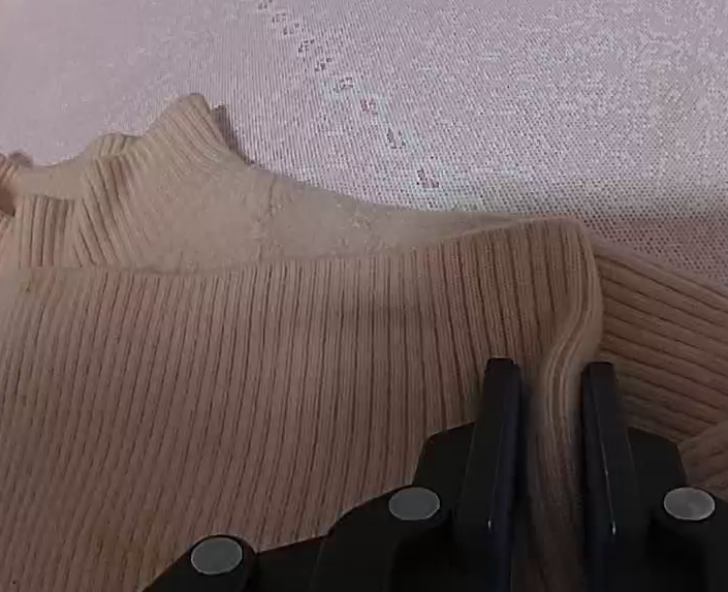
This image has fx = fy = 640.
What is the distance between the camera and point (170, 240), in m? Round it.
0.16
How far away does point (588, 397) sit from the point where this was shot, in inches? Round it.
4
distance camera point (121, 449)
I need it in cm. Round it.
14
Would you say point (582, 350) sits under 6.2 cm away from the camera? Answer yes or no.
No.
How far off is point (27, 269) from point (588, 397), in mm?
158
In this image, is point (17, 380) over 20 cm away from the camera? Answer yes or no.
No.
